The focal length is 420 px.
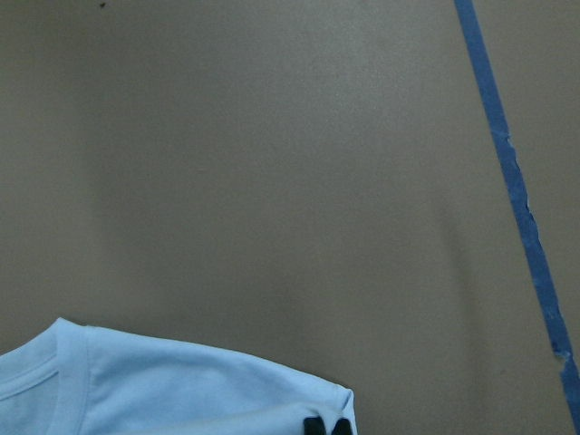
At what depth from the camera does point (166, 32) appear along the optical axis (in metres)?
0.264

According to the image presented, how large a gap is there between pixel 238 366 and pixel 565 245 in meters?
0.195

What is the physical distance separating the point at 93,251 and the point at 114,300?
0.033 m

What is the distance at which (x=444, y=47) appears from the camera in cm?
24.9

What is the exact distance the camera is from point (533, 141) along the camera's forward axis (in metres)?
0.239

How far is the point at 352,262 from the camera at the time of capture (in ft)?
0.791

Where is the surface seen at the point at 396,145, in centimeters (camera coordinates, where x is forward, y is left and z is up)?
(24.6, -6.2, 4.1)

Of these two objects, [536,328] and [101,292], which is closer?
[536,328]

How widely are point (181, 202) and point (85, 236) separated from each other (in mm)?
63

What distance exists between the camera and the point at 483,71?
0.245 m

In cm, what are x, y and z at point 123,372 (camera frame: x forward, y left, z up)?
(24.3, 9.7, -9.1)

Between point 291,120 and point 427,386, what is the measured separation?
171 mm

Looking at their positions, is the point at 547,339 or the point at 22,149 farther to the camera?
the point at 22,149

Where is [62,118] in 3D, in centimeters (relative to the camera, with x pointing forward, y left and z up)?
(26.5, 14.4, 6.2)

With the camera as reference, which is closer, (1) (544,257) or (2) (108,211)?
(1) (544,257)

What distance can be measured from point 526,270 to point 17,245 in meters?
0.301

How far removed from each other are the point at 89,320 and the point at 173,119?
0.132 metres

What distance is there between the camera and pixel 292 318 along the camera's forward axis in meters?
0.241

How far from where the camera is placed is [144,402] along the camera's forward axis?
24.1cm

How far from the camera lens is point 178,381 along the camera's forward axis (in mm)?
240

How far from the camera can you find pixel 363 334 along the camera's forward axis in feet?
0.776
